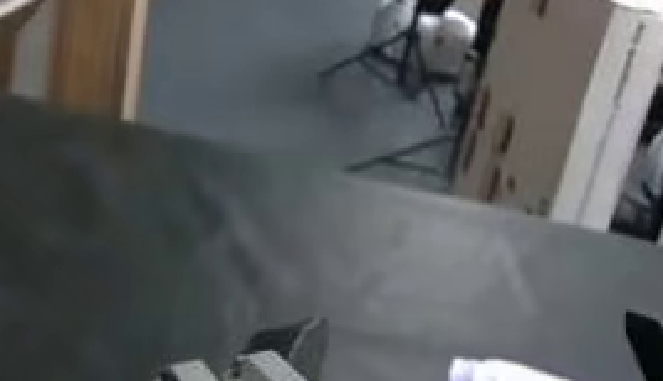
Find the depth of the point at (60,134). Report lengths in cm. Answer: roughly 56.5 centimeters
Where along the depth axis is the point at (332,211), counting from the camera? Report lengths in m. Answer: roughly 0.548 meters
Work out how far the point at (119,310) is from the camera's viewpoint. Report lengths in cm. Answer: roughly 41.2 centimeters
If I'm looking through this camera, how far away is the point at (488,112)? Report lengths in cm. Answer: roughly 189.5 centimeters
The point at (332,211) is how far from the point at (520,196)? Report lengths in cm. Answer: roughly 104.8 centimeters
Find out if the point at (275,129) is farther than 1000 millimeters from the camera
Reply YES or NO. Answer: YES
